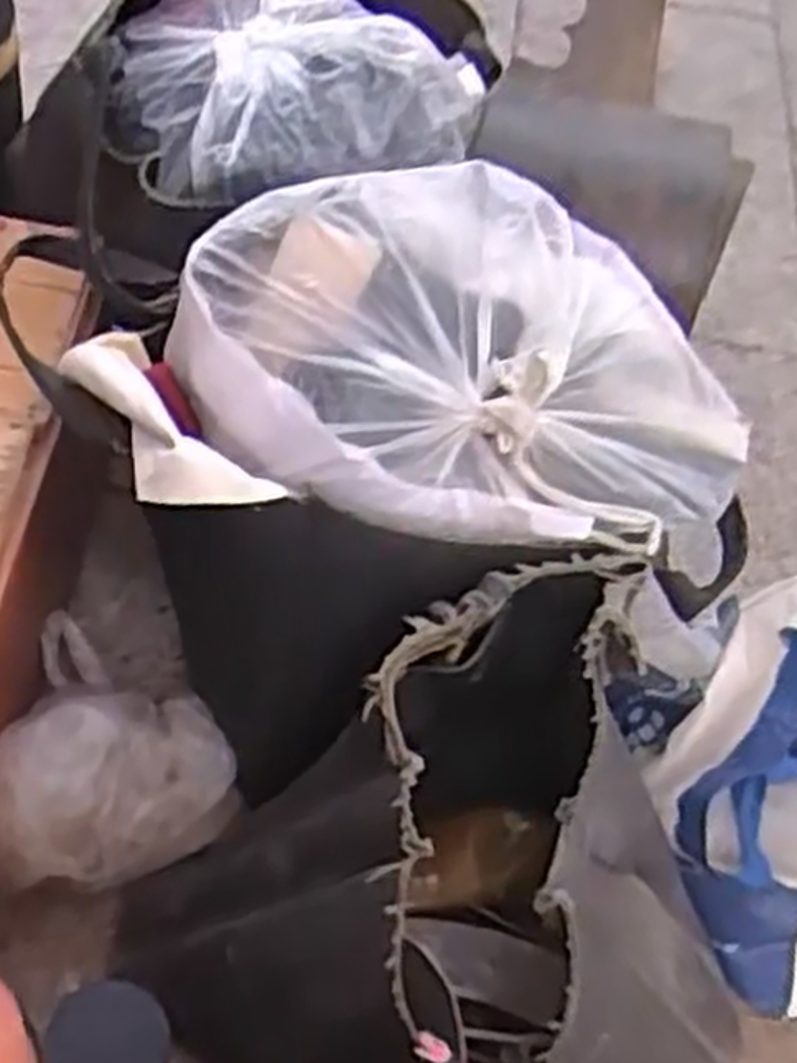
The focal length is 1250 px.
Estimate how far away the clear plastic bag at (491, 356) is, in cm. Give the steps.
Opposite edges: (166, 360), (712, 371)
Real size ≈ 29.1 cm
Apparent size = sqrt((712 - 166)^2 + (371 - 360)^2) = 546 px
Depth = focal length * real size / apparent size = 1250 * 29.1 / 546 = 66.6 cm
